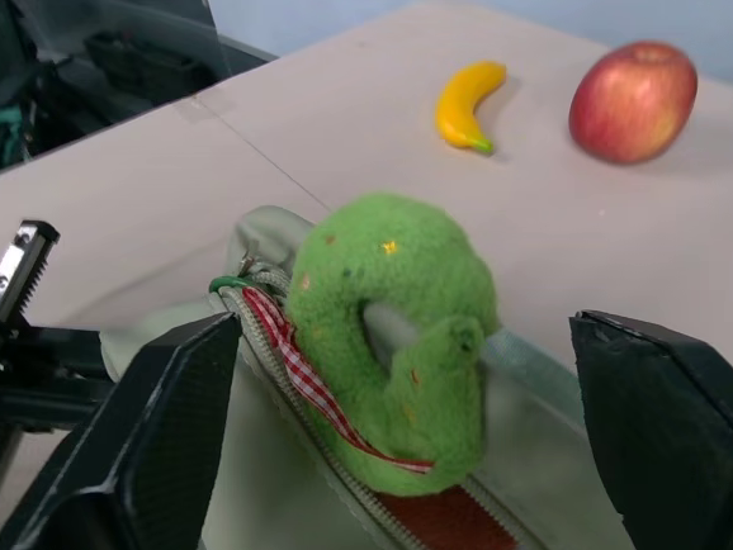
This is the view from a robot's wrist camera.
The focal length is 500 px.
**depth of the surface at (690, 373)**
68 millimetres

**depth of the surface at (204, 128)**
497 millimetres

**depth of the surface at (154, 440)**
60 millimetres

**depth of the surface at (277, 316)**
141 millimetres

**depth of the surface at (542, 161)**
406 millimetres

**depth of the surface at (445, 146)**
434 millimetres

